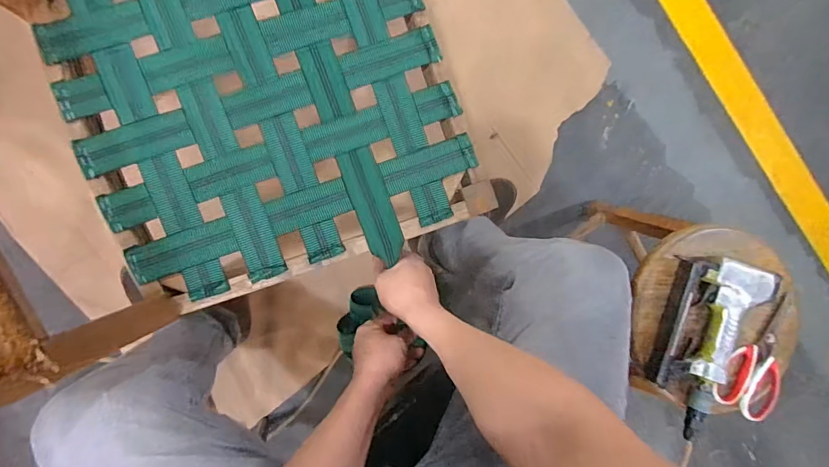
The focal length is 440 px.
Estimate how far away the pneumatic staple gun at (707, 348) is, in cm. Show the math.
Edges: (693, 256), (692, 440)
Physical size ≈ 24.6 cm
Size in the image = √((693 − 692)² + (440 − 256)²) = 184 px
Depth = focal length × physical size ÷ size in the image = 440 × 24.6 ÷ 184 = 58.8 cm
